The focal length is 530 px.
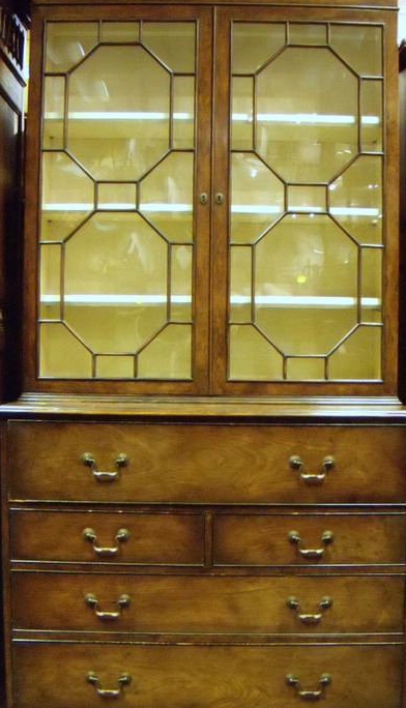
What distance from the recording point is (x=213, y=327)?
163 cm

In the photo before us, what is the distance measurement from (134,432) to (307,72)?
128cm

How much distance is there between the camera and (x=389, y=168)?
164cm

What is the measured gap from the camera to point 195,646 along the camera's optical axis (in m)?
1.56

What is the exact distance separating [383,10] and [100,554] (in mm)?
1880

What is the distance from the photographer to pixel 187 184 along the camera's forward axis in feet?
5.52

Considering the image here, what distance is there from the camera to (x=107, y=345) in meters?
1.71

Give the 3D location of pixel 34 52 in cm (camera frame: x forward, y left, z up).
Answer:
(165, 52, 94)

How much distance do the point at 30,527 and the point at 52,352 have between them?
540 mm

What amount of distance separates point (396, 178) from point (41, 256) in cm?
114

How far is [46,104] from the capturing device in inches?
65.7

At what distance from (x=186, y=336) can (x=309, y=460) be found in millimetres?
533

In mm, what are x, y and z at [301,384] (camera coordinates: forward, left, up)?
(1643, -309, -96)

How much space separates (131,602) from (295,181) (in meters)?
1.41

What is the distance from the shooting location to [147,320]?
1.71 metres

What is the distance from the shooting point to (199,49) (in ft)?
5.37

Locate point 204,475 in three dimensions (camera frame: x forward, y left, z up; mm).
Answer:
(1550, -5, -360)

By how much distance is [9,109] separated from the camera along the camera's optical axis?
70.7 inches
